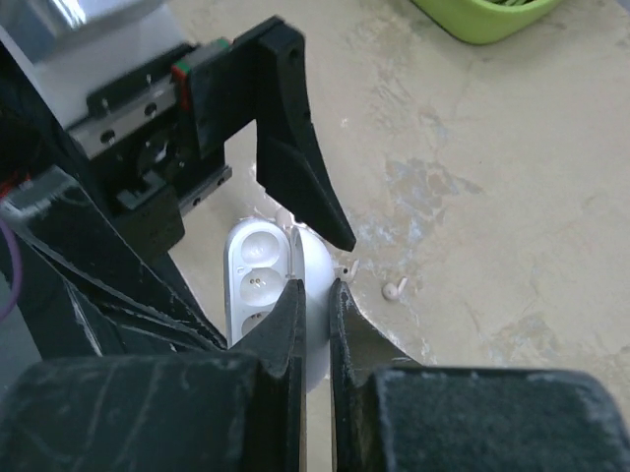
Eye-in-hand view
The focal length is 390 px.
Report the depth value at point (614,327). Answer in meters. Round it. Answer: 0.41 m
Which has more distance from the camera: point (374,144) or point (184,309)? Answer: point (374,144)
Give me the range from the camera to point (50,314). Answer in meters. Round it. Answer: 0.38 m
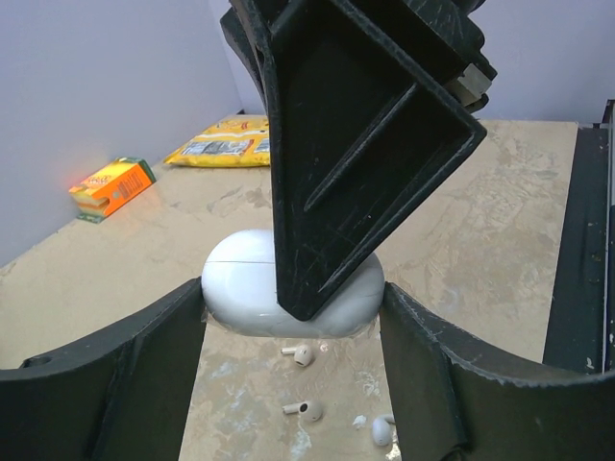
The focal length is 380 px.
Report the depth value at point (465,101). Answer in meters. Round it. Answer: 0.12 m
Which has more distance from the camera: point (241,143) or point (323,23)? Answer: point (241,143)
Give me the range from the camera to point (83,108). Answer in meters. Round it. Answer: 0.62 m
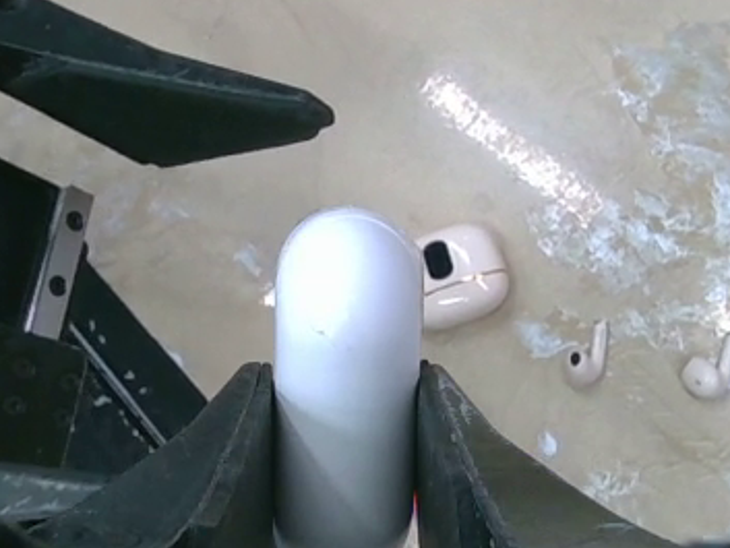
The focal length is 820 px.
Report the depth value at point (108,396). Answer in meters. Round it. Answer: 0.45 m
Which has more distance from the camera: point (344,61) or point (149,515)? Answer: point (344,61)
Give me the range from the camera to point (222,315). Answer in meters. Round it. Answer: 0.44 m
